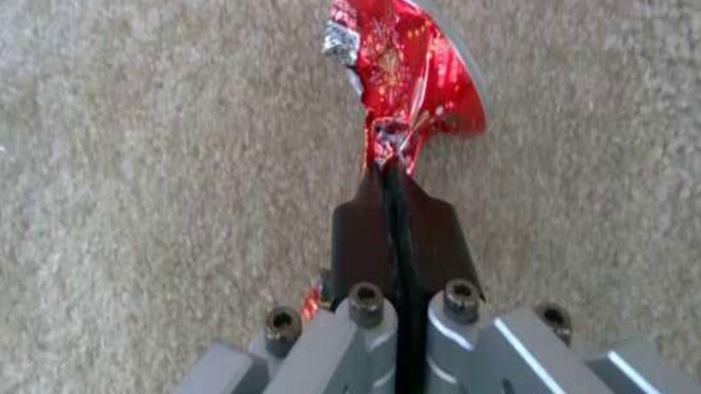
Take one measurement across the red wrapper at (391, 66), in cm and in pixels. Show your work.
Actual span ≈ 3.7 cm
Opposite edges: (352, 81), (462, 41)
Apparent span = √((462 - 352)² + (81 - 41)²) = 117 px
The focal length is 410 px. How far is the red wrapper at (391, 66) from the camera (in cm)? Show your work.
Depth = focal length × actual span / apparent span = 410 × 3.7 / 117 = 13.0 cm
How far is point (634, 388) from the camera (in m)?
0.07
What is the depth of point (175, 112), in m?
0.17
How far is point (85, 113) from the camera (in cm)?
17.8
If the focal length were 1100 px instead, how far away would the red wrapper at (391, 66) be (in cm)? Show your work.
Depth = focal length × actual span / apparent span = 1100 × 3.7 / 117 = 34.8 cm
